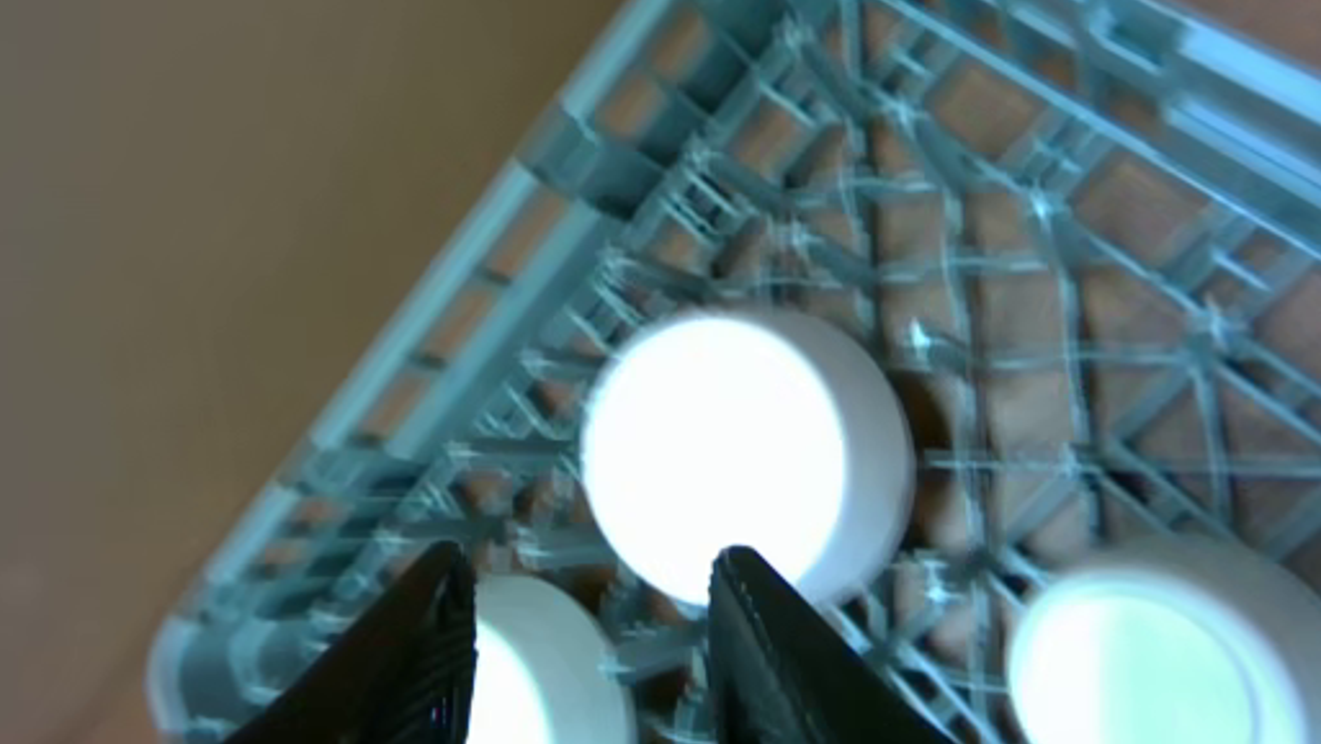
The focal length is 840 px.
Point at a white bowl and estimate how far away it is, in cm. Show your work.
Location: (745, 436)
Edges: (582, 460), (912, 453)
Apparent size = √((912 − 582)² + (460 − 453)²) = 330 px
Physical size ≈ 11.7 cm
Distance = focal length × physical size / apparent size = 840 × 11.7 / 330 = 29.8 cm
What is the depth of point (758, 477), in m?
0.273
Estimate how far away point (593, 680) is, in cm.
32.7
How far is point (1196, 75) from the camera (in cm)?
23.6
